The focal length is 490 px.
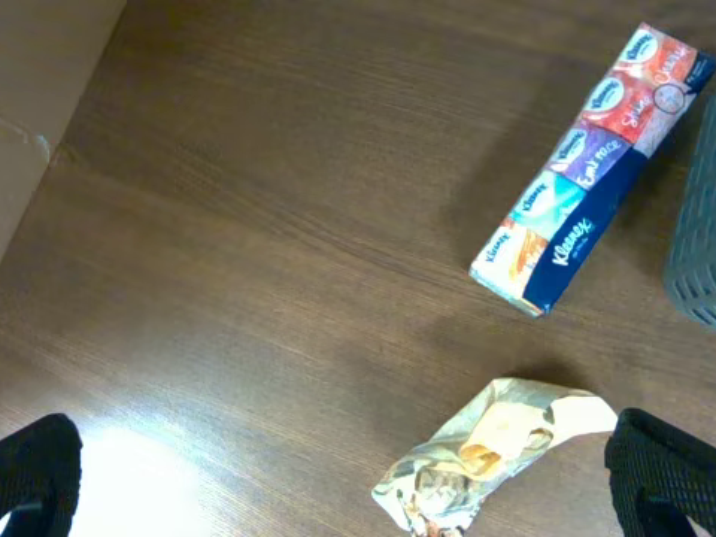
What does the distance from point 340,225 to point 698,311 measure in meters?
0.315

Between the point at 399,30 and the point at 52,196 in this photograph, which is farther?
the point at 52,196

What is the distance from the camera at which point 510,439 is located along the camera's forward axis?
0.369 metres

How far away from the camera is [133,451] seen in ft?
1.589

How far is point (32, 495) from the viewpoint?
0.084m

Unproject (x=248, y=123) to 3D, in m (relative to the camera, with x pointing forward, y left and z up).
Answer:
(0.534, 0.120, 0.160)

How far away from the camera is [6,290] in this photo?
54.8 centimetres

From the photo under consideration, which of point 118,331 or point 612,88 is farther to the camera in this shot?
point 118,331

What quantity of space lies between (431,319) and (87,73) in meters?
0.505

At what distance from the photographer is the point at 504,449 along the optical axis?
369 millimetres

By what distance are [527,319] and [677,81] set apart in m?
0.239

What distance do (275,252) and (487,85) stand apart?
27.7cm

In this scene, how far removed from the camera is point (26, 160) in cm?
55.2

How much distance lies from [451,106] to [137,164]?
35.2 centimetres

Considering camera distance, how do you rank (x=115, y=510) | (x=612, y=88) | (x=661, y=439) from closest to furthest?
(x=661, y=439), (x=612, y=88), (x=115, y=510)

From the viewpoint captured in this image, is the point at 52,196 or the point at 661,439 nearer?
the point at 661,439

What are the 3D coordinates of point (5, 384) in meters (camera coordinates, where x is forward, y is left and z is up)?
(0.525, 0.382, -0.125)

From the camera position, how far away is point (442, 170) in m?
0.484

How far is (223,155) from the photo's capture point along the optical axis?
0.532 metres

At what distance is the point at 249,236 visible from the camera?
50.7cm

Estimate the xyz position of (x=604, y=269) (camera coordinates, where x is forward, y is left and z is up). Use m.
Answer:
(0.439, -0.227, -0.001)

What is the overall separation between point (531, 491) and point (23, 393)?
52.3 cm

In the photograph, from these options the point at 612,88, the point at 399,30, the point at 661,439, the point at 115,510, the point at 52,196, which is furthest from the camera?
the point at 52,196
